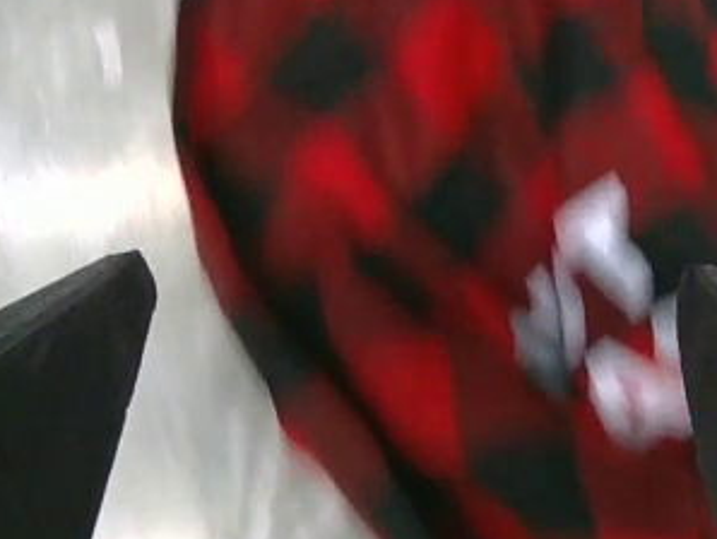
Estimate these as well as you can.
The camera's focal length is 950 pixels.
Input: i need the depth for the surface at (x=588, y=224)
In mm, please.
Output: 316 mm
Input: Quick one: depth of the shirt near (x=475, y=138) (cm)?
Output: 33.6 cm
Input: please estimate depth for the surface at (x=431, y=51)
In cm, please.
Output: 33.2 cm
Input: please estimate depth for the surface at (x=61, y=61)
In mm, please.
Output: 343 mm
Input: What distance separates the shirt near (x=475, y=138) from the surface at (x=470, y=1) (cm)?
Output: 4.9 cm
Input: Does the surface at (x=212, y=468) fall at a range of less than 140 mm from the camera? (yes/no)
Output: No
